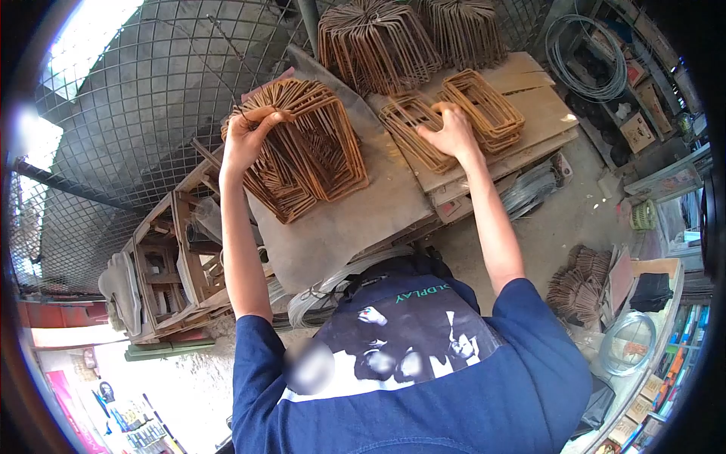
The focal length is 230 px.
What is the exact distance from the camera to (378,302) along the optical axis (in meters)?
0.363

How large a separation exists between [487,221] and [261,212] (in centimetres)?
48.9

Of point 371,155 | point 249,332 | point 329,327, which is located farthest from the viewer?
point 371,155

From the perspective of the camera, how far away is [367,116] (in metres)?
0.514

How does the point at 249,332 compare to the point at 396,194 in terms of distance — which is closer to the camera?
the point at 249,332

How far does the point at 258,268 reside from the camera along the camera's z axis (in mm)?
354

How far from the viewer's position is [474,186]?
0.363 m

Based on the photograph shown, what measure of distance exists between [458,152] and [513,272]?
0.226m

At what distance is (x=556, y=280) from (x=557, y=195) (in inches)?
26.52

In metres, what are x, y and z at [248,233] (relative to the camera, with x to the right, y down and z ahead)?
(-0.183, 0.011, 0.332)

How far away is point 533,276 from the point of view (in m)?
1.314

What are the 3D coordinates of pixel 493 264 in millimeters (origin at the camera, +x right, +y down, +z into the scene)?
(224, 66, 358)

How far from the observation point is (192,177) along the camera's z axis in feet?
2.756

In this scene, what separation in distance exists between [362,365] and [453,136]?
0.375 meters

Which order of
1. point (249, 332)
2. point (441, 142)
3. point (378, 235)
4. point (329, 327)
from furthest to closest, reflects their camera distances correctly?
point (378, 235), point (441, 142), point (329, 327), point (249, 332)

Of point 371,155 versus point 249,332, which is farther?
point 371,155

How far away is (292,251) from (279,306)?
50.23 inches

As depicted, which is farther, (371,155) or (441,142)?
(371,155)

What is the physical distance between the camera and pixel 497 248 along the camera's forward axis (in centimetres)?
34.9

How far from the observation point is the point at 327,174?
48.3 centimetres

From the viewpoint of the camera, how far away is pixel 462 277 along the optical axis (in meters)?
1.368

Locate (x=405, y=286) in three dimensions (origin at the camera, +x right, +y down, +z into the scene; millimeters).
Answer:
(68, 102, 384)

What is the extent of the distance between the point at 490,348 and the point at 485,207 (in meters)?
0.248
